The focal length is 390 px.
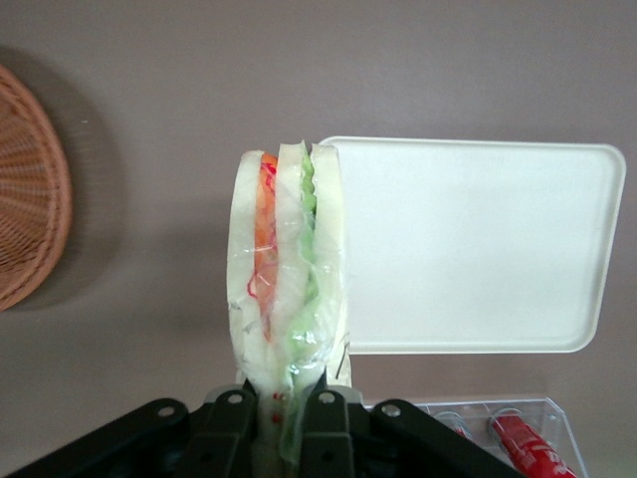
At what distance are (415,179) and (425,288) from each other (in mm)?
136

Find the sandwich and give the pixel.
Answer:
(287, 289)

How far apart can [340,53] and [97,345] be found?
0.457 meters

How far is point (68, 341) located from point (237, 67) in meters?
0.390

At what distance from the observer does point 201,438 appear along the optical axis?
0.301ft

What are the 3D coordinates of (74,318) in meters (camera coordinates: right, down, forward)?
(-0.304, 0.091, 0.472)

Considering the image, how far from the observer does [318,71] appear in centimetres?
42.6

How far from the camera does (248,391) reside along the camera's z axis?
121 millimetres

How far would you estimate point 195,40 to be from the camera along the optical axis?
1.357 feet

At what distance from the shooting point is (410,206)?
1.513 feet

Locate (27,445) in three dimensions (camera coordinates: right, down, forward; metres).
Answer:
(-0.386, 0.264, 0.506)

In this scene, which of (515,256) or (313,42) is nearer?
(313,42)

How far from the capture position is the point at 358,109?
0.437 m

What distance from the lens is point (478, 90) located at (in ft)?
1.436

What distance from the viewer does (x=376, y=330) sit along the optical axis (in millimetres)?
494

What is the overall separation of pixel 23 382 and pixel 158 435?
1.725 ft

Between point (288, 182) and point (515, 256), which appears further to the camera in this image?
point (515, 256)

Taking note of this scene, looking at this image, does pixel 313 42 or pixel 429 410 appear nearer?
pixel 313 42
